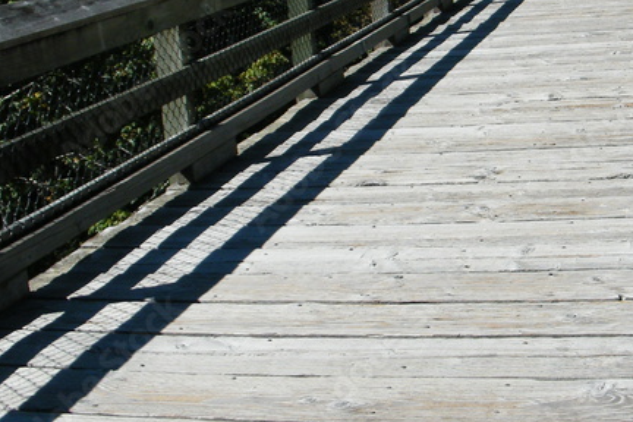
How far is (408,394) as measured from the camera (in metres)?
3.07

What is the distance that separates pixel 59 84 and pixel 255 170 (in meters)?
1.81

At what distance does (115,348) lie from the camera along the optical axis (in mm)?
3616

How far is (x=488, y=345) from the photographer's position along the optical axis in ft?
10.9

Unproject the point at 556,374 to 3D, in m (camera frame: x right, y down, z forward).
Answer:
(0.67, 0.46, 3.07)

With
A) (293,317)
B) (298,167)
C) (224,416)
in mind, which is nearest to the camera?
(224,416)

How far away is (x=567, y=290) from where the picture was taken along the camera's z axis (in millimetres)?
3611

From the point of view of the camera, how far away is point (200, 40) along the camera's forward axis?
5.69 meters

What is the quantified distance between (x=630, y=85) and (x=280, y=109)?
2.09m

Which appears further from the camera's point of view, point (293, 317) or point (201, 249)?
point (201, 249)

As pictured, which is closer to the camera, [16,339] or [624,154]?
[16,339]

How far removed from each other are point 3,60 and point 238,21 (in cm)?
247

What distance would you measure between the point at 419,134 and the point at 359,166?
614 mm

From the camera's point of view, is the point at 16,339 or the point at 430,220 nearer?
the point at 16,339

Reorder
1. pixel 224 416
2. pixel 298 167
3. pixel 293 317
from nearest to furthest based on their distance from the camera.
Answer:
pixel 224 416 < pixel 293 317 < pixel 298 167

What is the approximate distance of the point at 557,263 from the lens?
3.86 m

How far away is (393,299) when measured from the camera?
12.2 ft

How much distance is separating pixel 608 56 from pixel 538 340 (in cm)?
450

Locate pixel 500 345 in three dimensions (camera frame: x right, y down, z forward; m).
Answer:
(0.55, 0.40, 3.30)

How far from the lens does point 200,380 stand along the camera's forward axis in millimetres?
3333

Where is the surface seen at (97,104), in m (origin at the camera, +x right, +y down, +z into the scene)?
(-0.84, -0.41, 4.39)

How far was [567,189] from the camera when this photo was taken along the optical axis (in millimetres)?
4642

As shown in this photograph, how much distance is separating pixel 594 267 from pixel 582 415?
1.03m
